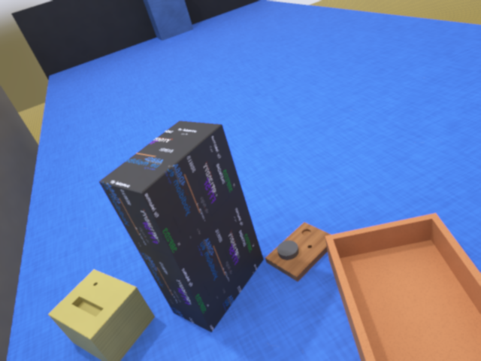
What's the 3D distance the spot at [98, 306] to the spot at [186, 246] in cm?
12 centimeters
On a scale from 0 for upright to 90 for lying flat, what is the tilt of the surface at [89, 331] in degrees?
90 degrees
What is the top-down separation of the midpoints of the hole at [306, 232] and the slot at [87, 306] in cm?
24 centimeters
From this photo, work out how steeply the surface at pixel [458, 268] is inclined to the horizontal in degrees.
90 degrees
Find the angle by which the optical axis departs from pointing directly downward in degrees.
57 degrees
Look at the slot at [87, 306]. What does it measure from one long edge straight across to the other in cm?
1 centimeter
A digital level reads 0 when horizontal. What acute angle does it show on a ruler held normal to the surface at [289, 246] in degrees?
90 degrees
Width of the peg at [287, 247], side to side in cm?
2 centimeters
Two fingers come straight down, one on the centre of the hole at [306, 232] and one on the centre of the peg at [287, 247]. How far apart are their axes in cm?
3 centimeters
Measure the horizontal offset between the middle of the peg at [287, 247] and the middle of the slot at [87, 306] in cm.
20 centimeters
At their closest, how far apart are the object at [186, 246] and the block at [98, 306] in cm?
2 centimeters
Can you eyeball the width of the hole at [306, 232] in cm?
1 centimeter
